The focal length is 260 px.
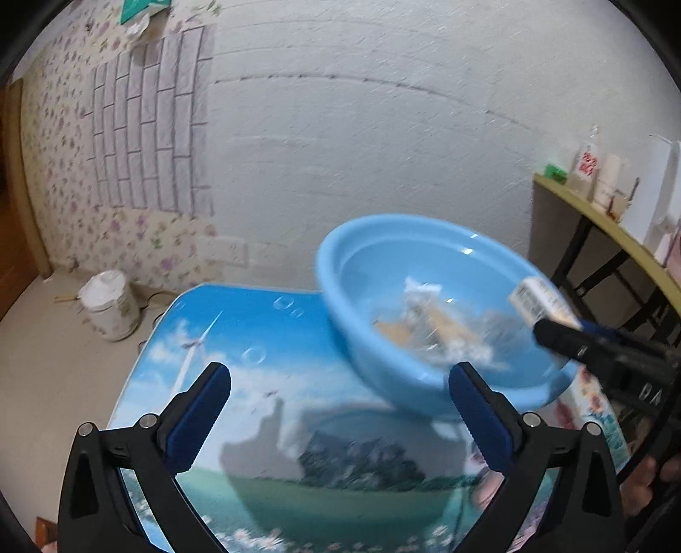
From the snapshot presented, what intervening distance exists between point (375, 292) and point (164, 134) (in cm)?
75.5

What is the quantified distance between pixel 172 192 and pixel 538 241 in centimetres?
114.2

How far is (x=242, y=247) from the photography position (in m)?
0.76

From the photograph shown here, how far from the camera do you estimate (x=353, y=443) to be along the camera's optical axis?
17.5 cm

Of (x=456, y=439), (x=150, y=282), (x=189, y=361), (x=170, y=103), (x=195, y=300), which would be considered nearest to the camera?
(x=456, y=439)

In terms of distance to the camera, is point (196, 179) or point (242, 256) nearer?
point (196, 179)

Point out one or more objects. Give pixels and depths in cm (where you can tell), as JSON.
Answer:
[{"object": "shelf", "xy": [596, 213]}, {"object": "blue plastic basin", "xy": [336, 272]}, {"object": "white pot", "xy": [109, 304]}, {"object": "picture-printed table", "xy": [256, 340], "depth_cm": 24.5}]

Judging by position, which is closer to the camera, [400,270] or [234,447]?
[234,447]

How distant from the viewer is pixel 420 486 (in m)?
0.15

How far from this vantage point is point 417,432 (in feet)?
0.61

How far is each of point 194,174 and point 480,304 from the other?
762 millimetres

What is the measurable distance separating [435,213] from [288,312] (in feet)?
1.69

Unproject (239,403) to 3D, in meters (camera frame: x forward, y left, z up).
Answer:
(0.189, 0.083, -0.095)

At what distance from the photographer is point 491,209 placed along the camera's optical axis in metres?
0.60

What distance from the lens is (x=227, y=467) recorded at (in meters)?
0.14

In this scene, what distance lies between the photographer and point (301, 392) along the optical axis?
0.21 m

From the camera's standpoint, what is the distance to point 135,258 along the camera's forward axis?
83.6 centimetres

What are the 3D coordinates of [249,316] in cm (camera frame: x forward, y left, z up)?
(27.0, 9.8, -3.0)
